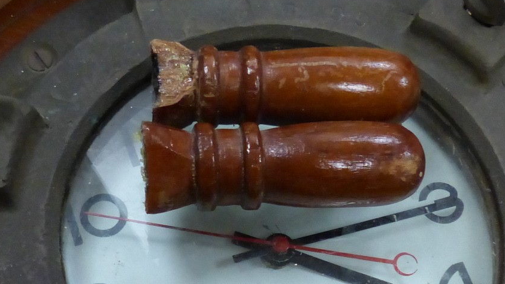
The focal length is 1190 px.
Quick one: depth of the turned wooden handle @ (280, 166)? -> 483mm
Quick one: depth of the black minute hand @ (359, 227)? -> 571mm
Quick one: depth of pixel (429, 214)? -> 569mm
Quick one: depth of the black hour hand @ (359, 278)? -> 558mm
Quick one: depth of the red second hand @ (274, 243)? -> 554mm
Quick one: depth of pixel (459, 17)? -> 547mm
